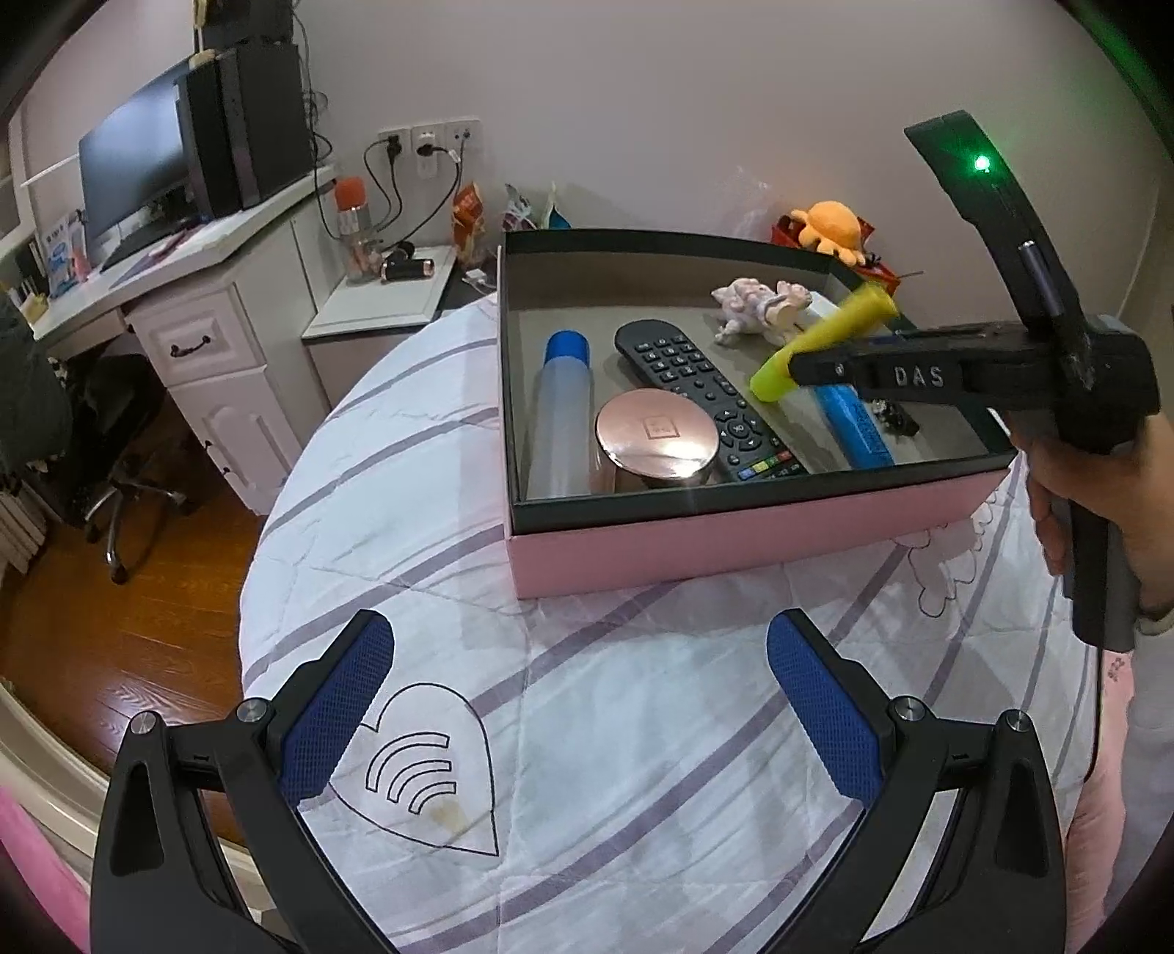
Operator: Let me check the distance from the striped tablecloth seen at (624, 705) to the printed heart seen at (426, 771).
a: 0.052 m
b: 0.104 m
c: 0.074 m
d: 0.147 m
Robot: c
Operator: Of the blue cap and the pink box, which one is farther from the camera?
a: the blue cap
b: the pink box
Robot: a
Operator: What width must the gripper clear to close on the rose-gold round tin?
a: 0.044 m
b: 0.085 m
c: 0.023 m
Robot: a
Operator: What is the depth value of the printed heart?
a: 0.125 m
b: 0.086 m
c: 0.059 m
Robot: a
